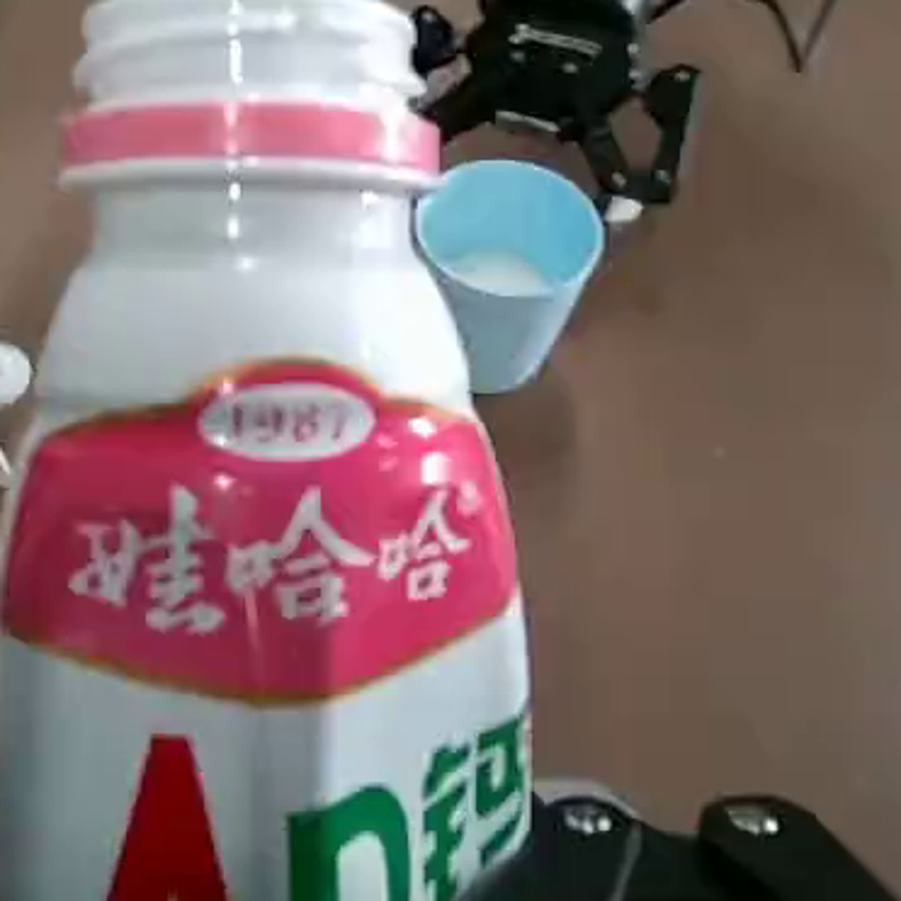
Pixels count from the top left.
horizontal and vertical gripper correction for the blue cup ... 0.069 m right and 0.099 m up
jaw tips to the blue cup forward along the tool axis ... 0.290 m
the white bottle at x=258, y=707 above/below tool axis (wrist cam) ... 0.034 m up
